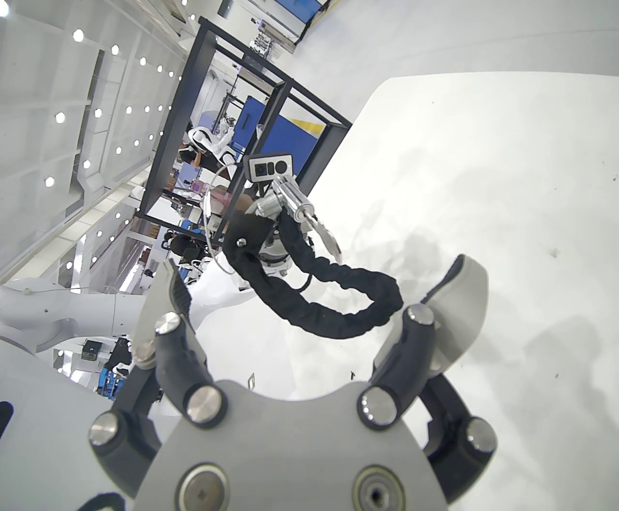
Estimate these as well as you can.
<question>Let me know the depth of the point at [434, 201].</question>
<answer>About 1.0 feet</answer>
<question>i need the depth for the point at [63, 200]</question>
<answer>About 12.7 feet</answer>
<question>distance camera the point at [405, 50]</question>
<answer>About 5.2 feet</answer>
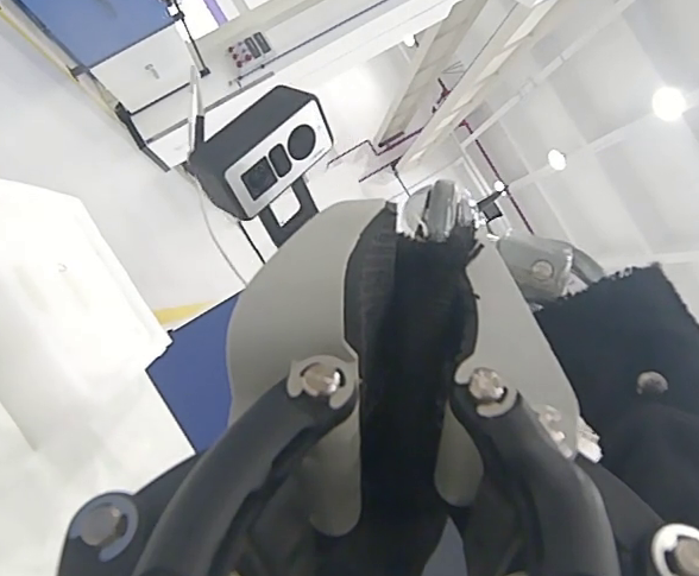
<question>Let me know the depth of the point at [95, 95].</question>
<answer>About 16.2 feet</answer>
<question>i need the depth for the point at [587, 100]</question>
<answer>About 16.5 feet</answer>
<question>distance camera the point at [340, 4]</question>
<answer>About 15.8 feet</answer>
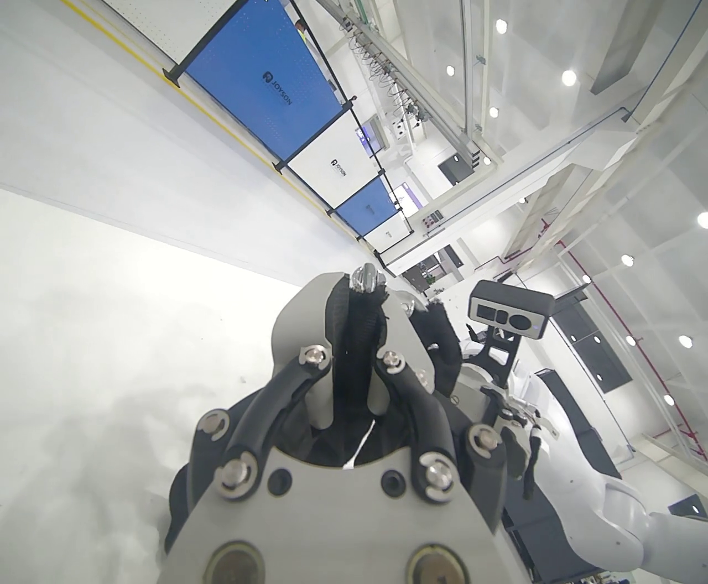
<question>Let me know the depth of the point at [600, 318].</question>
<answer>About 16.7 feet</answer>
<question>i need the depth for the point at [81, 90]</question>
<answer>About 3.7 feet</answer>
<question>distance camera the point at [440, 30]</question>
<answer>About 13.2 feet</answer>
